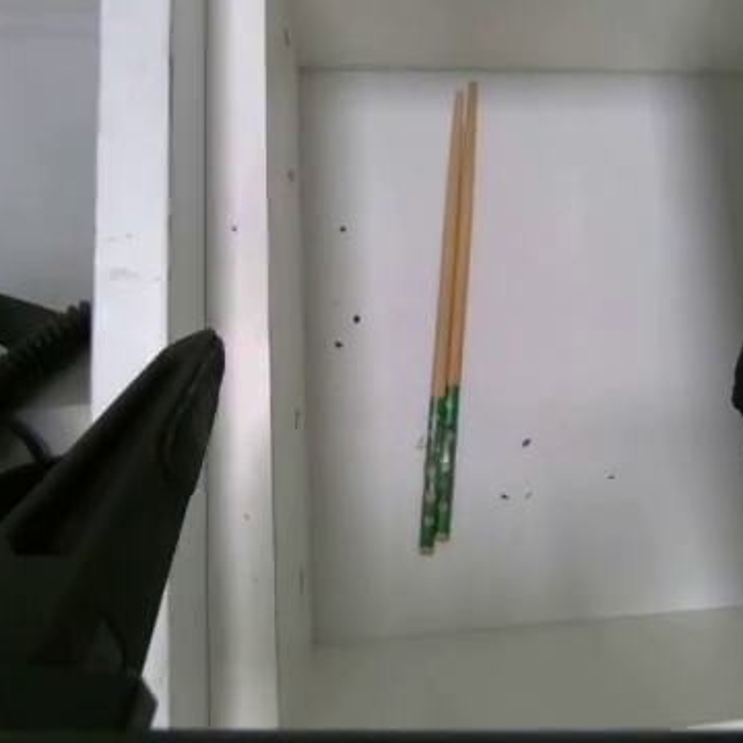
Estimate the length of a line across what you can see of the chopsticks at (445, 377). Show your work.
True size ≈ 24.4 cm
Opposite edges: (433, 552), (468, 83)
Size in pixels = √((468 - 433)² + (552 - 83)²) = 470 px
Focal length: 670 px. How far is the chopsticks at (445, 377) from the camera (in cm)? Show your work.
Depth = focal length · true size / size in pixels = 670 · 24.4 / 470 = 34.8 cm
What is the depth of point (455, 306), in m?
0.343
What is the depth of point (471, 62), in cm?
35.1
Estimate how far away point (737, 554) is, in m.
0.327
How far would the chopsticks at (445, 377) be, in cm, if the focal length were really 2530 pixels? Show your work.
Depth = focal length · true size / size in pixels = 2530 · 24.4 / 470 = 131.3 cm
